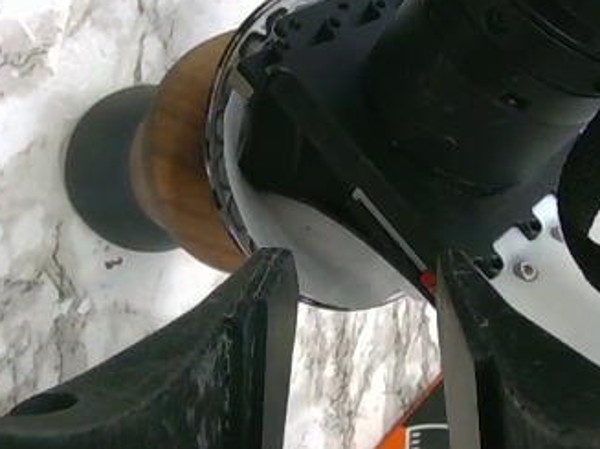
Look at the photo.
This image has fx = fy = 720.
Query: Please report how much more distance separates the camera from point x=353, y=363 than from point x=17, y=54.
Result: 116 mm
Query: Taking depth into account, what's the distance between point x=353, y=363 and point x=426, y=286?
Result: 313 mm
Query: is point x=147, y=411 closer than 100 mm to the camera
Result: yes
